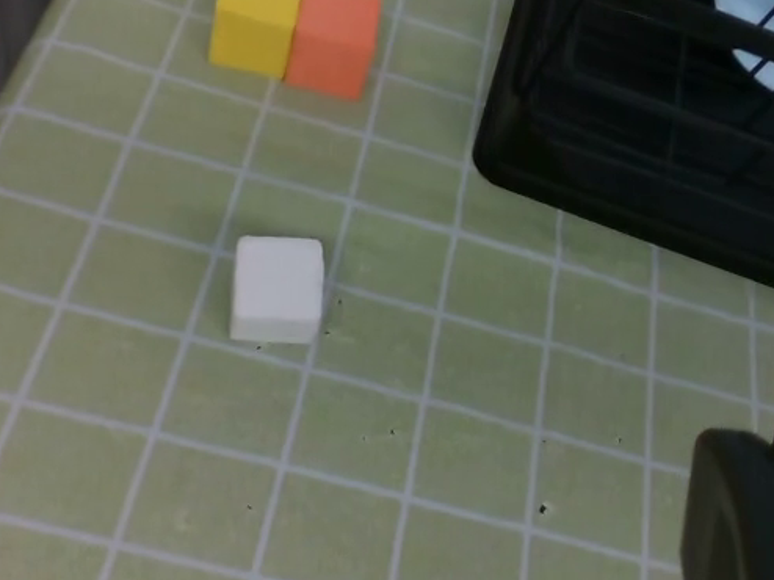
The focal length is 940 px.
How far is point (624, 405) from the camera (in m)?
0.425
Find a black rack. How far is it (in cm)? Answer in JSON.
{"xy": [627, 119], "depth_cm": 48.6}
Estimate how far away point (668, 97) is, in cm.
50.3
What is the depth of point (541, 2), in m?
0.503
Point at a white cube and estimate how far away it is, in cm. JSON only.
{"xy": [279, 270], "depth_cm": 38.3}
